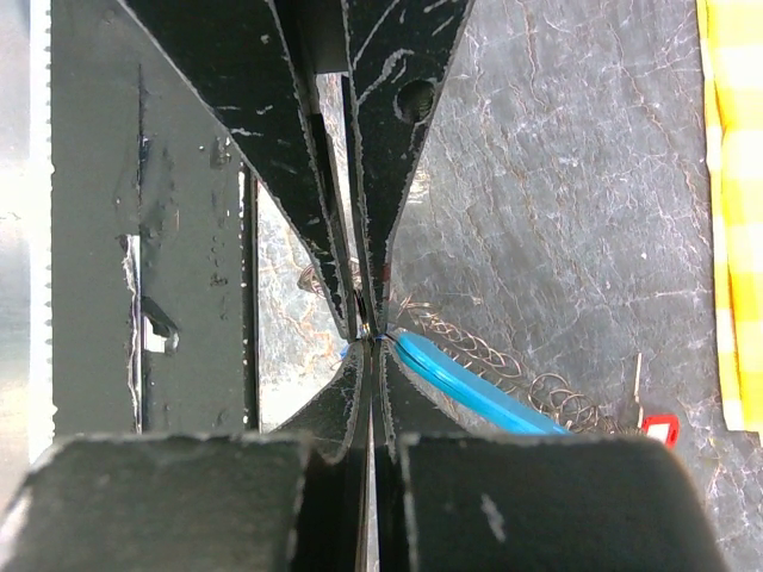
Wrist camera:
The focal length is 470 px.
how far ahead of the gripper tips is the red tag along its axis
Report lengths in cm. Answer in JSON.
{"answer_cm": 2.3}
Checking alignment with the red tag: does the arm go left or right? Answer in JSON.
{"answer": "right"}
